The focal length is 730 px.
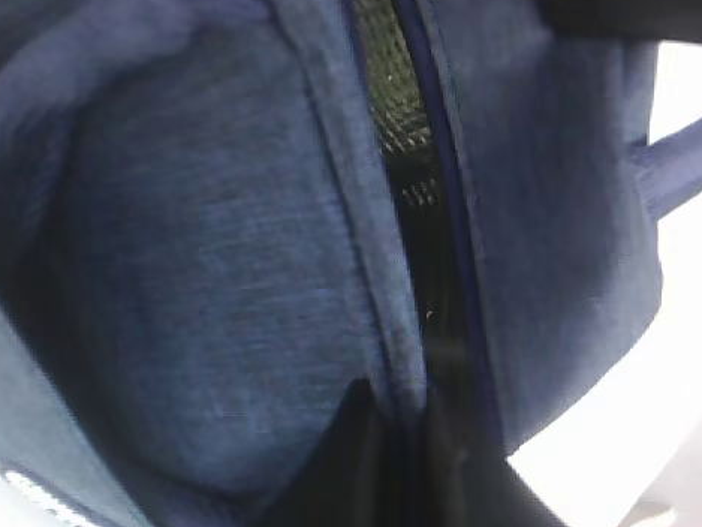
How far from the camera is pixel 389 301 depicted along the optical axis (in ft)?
0.337

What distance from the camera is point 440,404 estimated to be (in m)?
0.105

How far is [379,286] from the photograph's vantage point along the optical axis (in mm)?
103

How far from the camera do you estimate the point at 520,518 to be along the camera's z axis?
7.8 centimetres

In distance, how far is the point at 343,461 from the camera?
9.1 cm

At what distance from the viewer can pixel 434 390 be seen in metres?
0.109

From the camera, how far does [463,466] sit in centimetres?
8.9

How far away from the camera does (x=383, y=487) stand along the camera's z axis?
0.094m
